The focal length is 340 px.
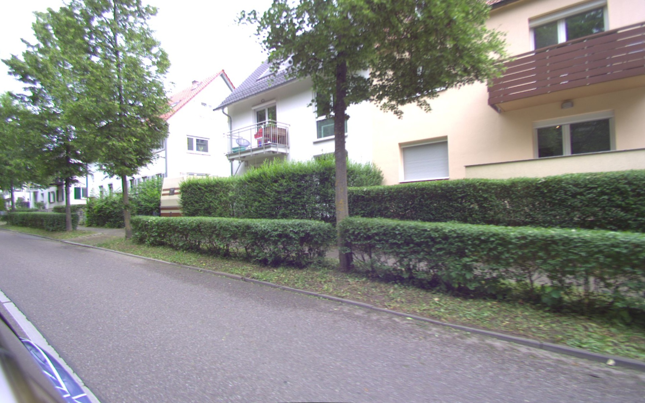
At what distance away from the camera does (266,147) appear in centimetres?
1484

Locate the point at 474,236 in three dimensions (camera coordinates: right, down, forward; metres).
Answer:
(2.07, 0.46, 4.40)

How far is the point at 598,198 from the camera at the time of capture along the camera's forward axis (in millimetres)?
6195

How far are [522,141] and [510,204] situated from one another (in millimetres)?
3411

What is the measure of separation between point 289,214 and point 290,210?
7.3 inches

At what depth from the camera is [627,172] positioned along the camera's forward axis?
593 cm

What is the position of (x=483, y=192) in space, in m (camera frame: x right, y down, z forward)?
(3.72, -0.16, 7.49)

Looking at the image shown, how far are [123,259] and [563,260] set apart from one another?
10392mm

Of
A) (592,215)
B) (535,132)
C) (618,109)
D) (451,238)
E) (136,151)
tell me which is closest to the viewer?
(451,238)

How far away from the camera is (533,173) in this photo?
7.73 metres

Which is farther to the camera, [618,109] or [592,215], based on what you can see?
[618,109]

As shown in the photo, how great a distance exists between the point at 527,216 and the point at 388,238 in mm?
3691

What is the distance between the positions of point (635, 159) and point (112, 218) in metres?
25.3

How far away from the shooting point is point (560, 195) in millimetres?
6563

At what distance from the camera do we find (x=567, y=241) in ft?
12.3

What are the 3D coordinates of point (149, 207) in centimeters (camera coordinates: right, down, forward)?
(-934, 36, 1868)

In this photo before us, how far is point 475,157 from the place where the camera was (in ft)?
34.1

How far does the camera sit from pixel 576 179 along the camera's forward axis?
636cm

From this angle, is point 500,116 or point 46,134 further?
point 46,134

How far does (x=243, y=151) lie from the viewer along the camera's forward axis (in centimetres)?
1602

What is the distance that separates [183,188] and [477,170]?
12.9 m

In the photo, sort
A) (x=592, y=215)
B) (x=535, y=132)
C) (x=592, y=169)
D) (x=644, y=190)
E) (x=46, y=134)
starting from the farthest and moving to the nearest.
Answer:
1. (x=46, y=134)
2. (x=535, y=132)
3. (x=592, y=169)
4. (x=592, y=215)
5. (x=644, y=190)

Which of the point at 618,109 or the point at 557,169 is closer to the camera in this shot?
the point at 557,169
